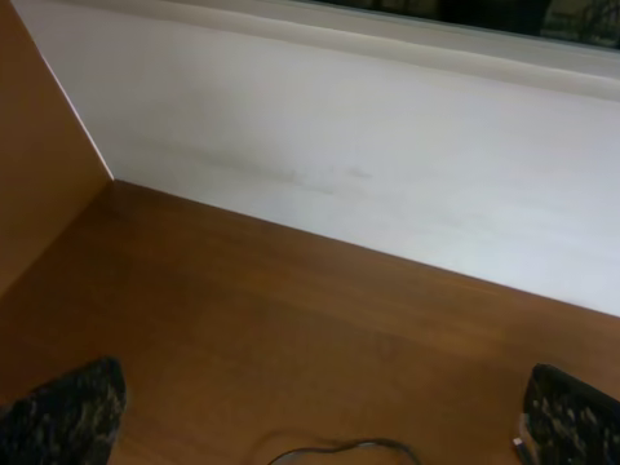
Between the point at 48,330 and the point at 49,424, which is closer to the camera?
the point at 49,424

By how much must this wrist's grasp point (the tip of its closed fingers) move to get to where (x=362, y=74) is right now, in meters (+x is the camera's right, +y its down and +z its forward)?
(0.061, -0.229, 0.419)

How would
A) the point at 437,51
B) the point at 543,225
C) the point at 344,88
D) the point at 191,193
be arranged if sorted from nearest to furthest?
1. the point at 437,51
2. the point at 344,88
3. the point at 543,225
4. the point at 191,193

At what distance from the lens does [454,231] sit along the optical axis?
65.5cm

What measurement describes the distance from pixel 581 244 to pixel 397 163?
292 mm

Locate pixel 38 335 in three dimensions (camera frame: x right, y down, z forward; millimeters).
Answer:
(-422, 160, 674)

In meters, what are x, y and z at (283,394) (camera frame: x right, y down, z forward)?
(-0.037, 0.232, 0.602)

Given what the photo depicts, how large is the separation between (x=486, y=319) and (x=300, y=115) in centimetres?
43.5

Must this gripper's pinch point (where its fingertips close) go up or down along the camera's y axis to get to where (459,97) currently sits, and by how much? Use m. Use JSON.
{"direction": "up", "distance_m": 0.195}

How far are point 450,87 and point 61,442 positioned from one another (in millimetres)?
502

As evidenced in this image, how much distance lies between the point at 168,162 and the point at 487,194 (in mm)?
559

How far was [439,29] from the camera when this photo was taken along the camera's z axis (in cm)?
48.3

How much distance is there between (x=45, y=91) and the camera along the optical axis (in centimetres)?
71.8

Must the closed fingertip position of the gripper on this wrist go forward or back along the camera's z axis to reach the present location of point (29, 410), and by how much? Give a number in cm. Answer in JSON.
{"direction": "back", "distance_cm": 2.4}

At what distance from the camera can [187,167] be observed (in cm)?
78.1

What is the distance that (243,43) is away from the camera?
545 mm

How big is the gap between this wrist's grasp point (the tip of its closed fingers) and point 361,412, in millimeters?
537

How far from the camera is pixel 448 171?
573 mm

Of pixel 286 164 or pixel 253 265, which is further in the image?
pixel 253 265

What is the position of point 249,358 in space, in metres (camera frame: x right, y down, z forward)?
(-0.089, 0.190, 0.638)

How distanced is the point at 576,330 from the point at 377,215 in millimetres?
371

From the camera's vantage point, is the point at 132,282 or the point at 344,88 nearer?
the point at 344,88

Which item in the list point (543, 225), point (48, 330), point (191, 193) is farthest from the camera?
point (191, 193)

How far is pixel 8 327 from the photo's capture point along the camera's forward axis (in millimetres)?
683

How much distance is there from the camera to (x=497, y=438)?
0.552 m

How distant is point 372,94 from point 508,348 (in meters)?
0.435

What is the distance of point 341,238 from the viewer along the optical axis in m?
0.775
